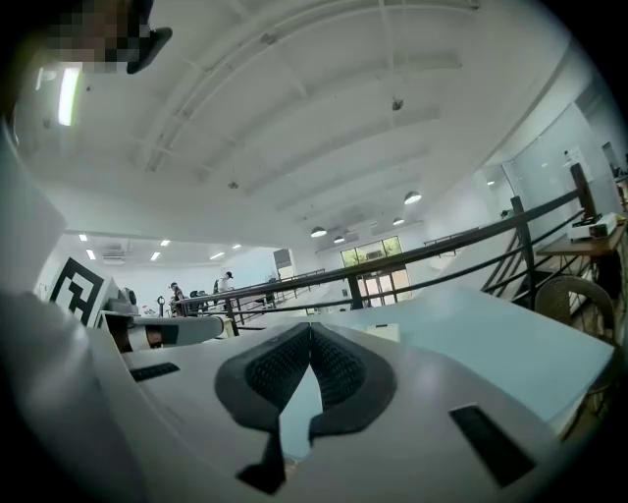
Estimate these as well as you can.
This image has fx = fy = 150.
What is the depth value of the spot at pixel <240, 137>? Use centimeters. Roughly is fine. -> 228 cm
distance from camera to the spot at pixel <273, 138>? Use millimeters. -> 2588 mm
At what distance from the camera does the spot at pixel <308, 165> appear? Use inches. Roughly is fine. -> 148 in
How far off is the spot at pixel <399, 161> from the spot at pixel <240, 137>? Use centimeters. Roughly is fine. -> 446 cm
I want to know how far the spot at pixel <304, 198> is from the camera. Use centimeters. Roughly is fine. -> 521 cm
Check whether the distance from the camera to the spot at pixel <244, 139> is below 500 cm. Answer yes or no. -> Yes
